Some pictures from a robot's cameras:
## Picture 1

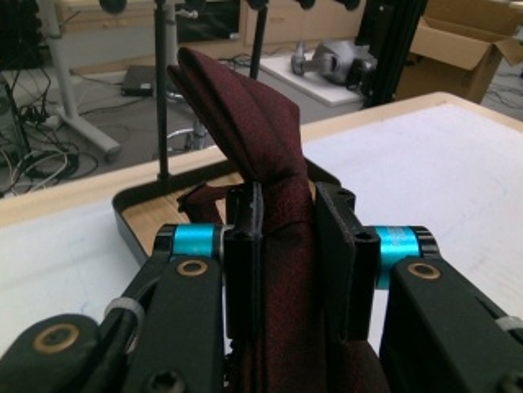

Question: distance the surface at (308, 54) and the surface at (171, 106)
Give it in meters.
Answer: 1.32 metres

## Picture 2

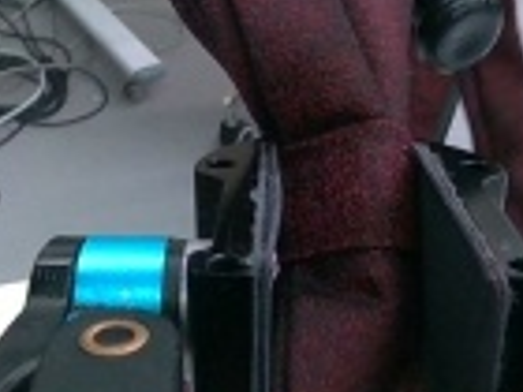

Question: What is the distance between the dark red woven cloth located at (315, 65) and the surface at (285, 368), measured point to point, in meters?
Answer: 0.04 metres

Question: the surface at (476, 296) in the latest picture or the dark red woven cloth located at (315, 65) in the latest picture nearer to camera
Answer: the surface at (476, 296) in the latest picture

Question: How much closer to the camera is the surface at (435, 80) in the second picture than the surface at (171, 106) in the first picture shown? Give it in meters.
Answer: 1.86 metres

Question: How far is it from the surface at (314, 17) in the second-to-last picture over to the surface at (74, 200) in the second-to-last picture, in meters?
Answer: 3.26 metres

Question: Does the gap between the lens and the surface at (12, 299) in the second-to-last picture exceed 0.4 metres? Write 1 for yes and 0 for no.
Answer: 0

